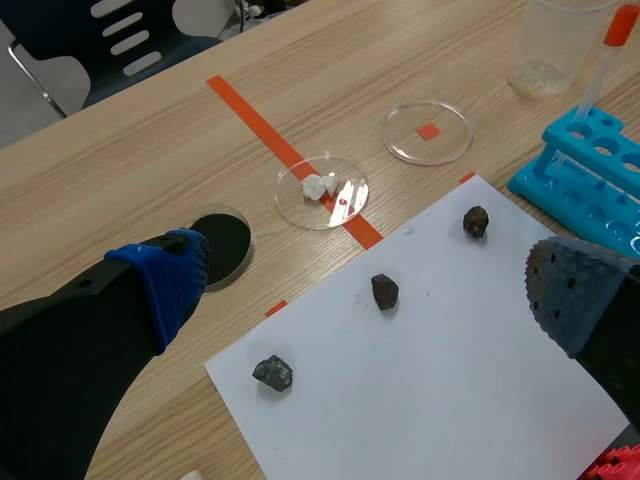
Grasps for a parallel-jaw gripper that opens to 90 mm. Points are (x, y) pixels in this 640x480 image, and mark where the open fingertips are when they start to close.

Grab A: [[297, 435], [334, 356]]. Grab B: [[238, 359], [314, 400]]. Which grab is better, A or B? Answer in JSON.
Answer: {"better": "B", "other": "misses"}

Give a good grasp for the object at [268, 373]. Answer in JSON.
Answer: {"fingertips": [[252, 398], [300, 356]]}

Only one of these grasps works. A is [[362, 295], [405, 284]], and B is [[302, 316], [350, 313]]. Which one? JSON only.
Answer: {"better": "A", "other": "misses"}

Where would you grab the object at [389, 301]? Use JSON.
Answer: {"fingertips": [[360, 296], [411, 290]]}

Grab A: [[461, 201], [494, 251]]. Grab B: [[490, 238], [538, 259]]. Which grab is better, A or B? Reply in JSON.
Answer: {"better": "A", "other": "misses"}

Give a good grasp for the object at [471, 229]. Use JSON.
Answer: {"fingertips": [[456, 236], [491, 217]]}

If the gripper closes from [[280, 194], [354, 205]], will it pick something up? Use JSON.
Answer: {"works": false, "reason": "slips"}

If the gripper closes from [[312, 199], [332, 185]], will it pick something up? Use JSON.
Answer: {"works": false, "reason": "too_narrow"}

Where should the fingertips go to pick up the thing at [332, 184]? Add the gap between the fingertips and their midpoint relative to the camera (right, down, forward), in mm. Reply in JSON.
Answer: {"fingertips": [[318, 211], [321, 174]], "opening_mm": 45, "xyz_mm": [-3, -52, 375]}

